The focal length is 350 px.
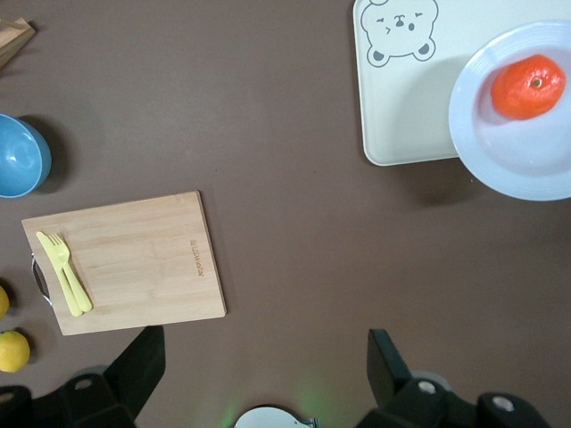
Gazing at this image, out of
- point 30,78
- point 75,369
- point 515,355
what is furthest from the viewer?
point 75,369

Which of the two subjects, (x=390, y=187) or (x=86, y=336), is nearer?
(x=390, y=187)

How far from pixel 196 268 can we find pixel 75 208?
0.805 ft

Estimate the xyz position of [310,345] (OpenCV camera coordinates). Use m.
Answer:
(0.044, 0.246, 0.666)

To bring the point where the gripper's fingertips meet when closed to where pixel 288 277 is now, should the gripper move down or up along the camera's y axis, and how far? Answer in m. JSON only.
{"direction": "down", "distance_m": 0.047}

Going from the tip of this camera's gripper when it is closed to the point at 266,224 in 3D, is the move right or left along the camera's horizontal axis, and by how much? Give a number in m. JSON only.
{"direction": "left", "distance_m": 0.028}

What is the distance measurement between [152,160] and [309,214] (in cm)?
28.6

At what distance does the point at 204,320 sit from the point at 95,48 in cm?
50.7

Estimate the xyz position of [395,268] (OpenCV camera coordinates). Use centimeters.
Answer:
(19.2, 9.2, 61.9)

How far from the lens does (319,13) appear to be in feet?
1.732

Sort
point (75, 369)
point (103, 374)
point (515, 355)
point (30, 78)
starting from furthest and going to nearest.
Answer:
point (75, 369) > point (515, 355) > point (30, 78) > point (103, 374)

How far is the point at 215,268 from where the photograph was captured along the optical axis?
62.4cm

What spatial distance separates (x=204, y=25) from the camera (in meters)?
0.539

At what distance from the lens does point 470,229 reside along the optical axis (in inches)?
23.39

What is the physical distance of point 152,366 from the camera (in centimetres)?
13.7

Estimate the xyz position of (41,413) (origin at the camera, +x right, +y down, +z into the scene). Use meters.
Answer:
(-0.071, 0.056, 0.098)

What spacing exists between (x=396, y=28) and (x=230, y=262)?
472 mm

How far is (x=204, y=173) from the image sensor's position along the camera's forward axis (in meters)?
0.596

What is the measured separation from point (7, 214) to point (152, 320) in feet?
1.076

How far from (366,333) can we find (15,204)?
2.266 ft

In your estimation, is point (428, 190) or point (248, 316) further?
point (248, 316)

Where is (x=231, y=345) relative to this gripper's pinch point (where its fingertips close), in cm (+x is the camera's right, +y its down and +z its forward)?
(-10.0, 18.7, 50.9)

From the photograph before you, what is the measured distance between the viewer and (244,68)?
21.74 inches

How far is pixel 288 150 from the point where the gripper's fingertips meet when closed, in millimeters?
451

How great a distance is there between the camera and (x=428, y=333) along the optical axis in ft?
2.121

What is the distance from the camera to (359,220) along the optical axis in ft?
1.974

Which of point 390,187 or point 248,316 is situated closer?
point 390,187
